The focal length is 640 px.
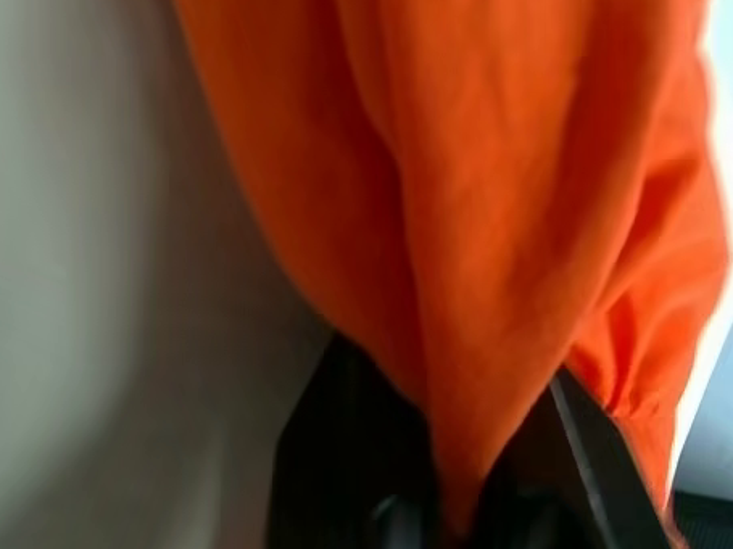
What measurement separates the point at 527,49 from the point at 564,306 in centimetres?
2.6

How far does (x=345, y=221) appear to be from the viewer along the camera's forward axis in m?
0.062

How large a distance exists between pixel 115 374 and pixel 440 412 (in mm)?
34

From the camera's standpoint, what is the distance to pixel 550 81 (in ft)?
0.214

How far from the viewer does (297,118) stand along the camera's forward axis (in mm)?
61

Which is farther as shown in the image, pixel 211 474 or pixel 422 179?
pixel 211 474

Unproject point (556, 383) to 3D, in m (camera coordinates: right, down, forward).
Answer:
(0.018, 0.011, 0.063)

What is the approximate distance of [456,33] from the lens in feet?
0.195

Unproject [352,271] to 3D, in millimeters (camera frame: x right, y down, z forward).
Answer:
(-1, 0, 62)

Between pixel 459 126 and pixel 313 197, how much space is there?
0.051 feet

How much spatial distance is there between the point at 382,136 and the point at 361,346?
21mm

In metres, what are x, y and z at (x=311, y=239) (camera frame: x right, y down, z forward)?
(-0.005, -0.004, 0.063)

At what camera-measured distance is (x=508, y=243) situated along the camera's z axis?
61 millimetres

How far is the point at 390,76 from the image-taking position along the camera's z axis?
0.059m

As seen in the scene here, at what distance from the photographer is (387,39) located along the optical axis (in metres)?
0.058

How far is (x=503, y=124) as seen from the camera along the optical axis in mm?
61

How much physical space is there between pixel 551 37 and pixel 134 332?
54 mm

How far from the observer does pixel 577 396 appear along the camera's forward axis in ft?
0.206

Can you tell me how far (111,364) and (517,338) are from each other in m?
0.041
